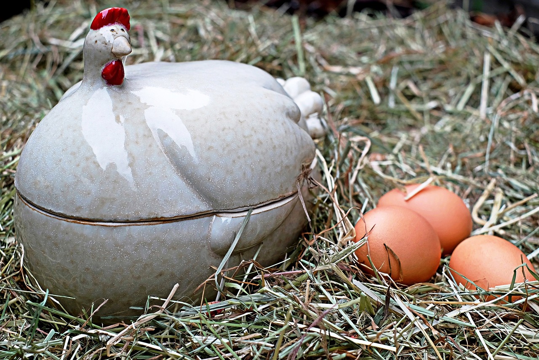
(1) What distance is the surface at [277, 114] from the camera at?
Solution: 442 mm
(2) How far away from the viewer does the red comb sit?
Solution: 407 mm
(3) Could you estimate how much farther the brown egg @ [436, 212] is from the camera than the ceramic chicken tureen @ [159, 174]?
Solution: 90 mm
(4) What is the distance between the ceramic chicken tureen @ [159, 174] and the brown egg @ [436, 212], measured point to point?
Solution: 198 mm
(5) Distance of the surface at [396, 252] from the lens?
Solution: 448 mm
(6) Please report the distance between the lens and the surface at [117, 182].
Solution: 397 mm
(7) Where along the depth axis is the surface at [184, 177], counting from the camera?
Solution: 407 mm
